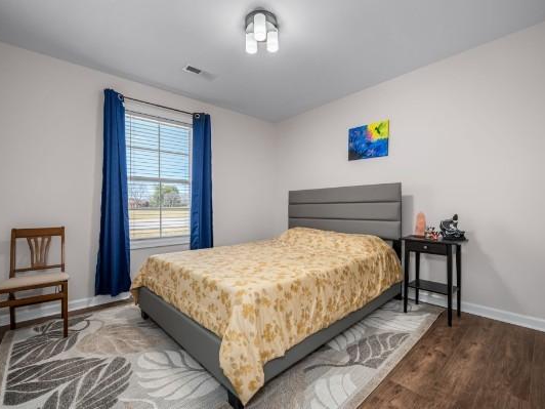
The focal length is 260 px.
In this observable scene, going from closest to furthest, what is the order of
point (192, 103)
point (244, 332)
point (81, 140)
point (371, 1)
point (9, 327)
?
1. point (244, 332)
2. point (371, 1)
3. point (9, 327)
4. point (81, 140)
5. point (192, 103)

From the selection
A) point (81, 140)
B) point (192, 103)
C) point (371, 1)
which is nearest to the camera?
point (371, 1)

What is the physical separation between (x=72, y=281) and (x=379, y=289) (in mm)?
3462

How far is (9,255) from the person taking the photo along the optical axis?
270 cm

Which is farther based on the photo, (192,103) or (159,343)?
(192,103)

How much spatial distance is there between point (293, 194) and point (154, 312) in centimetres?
276

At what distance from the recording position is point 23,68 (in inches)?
109

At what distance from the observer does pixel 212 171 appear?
166 inches

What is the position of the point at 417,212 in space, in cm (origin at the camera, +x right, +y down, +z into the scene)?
(179, 10, 316)

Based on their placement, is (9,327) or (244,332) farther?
(9,327)

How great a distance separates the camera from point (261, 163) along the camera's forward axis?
490cm

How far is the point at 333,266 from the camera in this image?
7.45 ft

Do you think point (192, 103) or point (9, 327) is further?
point (192, 103)

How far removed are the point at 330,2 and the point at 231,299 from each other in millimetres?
2392

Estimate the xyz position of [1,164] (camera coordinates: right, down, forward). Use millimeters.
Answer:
(-2741, -406, 2671)

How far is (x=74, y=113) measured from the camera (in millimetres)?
3050

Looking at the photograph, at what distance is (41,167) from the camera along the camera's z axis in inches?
113

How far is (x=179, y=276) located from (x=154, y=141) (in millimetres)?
2299

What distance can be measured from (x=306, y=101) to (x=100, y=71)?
110 inches

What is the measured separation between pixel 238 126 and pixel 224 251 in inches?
98.1

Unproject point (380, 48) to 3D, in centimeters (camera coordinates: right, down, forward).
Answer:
(114, -164, 270)

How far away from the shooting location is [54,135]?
2937 millimetres

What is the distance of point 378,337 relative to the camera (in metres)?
2.29
